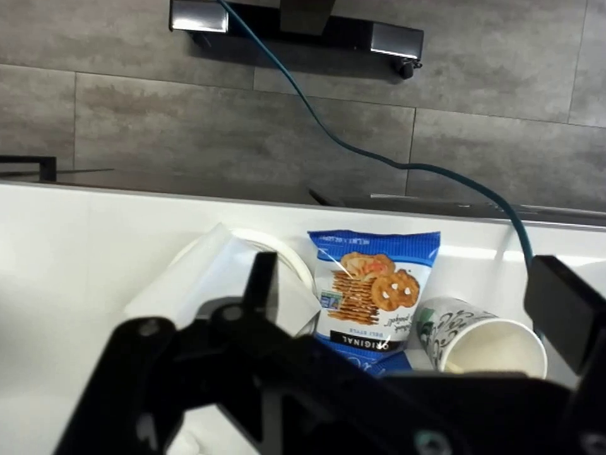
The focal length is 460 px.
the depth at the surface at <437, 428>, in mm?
about 71 millimeters

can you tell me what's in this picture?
a black gripper is over a white surface holding a blue and white snack bag, a paper cup and some white paper on a round white item, with a grey tiled floor and a blue-green cable beyond.

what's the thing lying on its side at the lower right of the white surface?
a paper cup

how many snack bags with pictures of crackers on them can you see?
there's one snack bag with crackers pictured on it.

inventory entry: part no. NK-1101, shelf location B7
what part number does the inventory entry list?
the part number is NK-1101.

